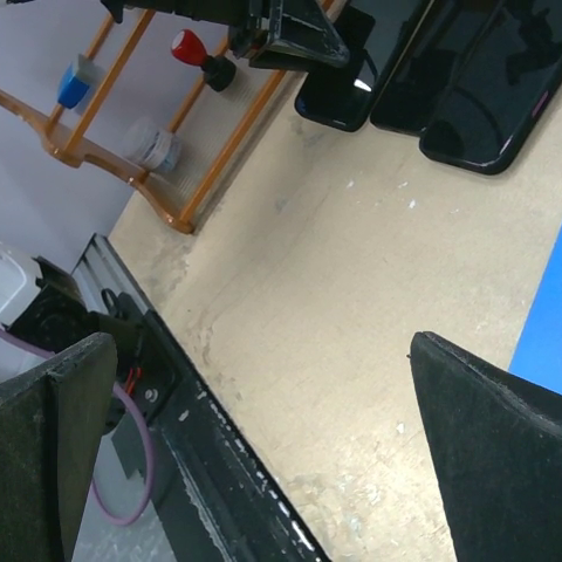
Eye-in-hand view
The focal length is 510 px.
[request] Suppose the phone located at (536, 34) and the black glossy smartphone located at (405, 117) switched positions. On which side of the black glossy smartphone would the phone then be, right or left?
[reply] Left.
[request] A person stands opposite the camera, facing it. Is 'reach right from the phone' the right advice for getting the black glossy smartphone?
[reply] Yes.
